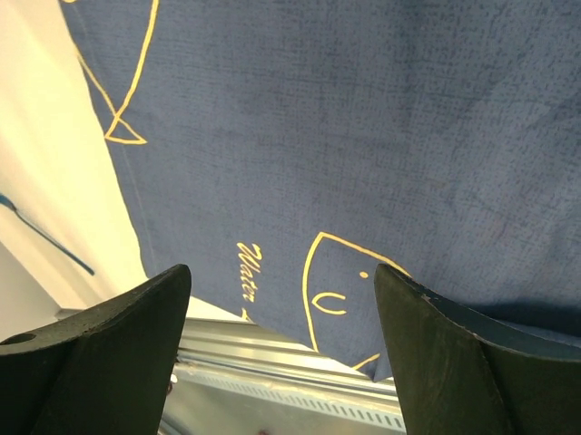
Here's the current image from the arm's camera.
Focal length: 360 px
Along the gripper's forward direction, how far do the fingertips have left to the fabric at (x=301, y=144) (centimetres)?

11.1 centimetres

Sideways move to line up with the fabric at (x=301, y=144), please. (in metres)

right 0.012 metres

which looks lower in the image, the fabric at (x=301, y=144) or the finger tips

the finger tips

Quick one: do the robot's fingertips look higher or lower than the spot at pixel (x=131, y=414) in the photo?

higher

